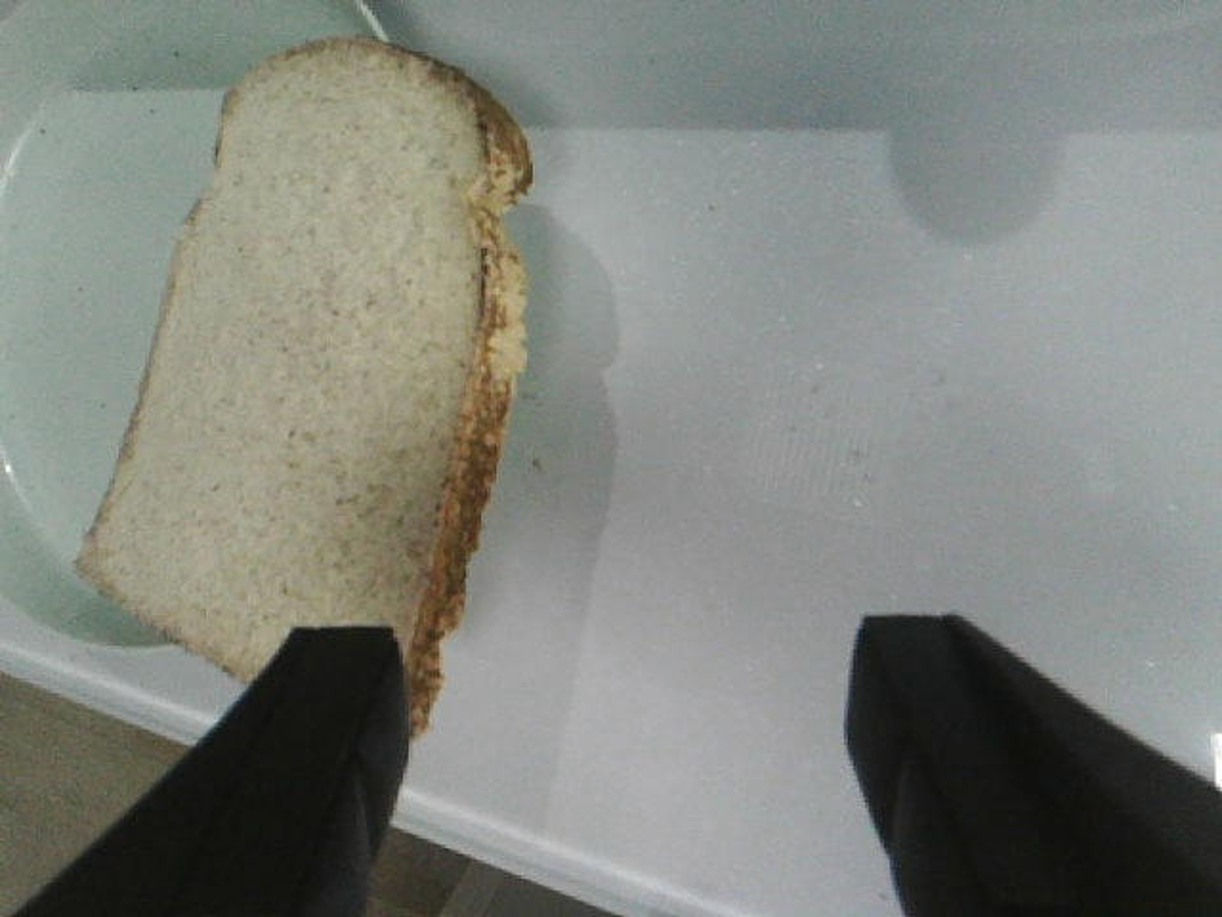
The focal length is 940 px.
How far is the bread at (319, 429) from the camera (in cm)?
19.5
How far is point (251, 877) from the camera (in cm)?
8.1
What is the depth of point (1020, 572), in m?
0.177
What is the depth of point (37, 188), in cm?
28.5
